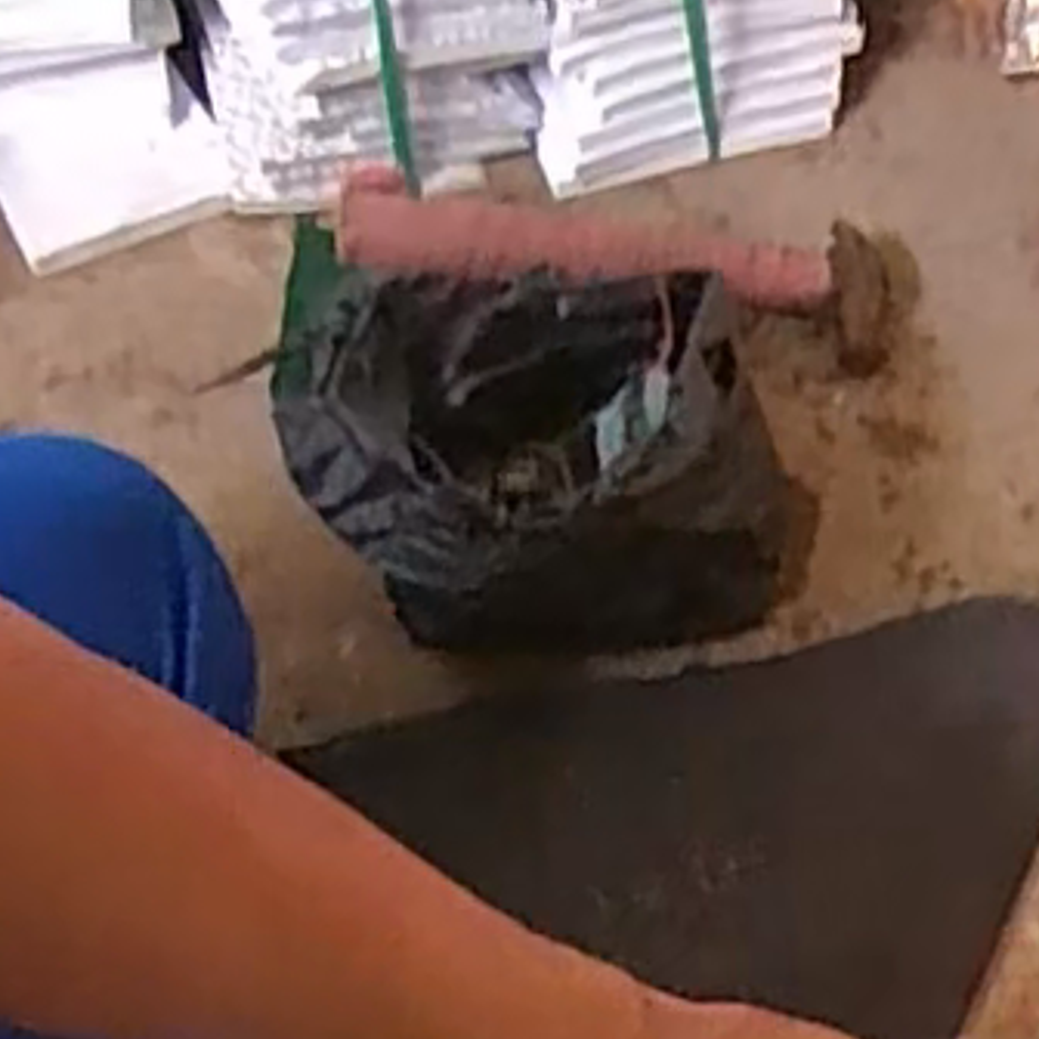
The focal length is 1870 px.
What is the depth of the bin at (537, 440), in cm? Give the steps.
Endpoints: (276, 440), (771, 440)
True size ≈ 20.8 cm
Size in pixels = 771 − 276 = 495 px
Distance = focal length × true size / size in pixels = 1870 × 20.8 / 495 = 78.6 cm
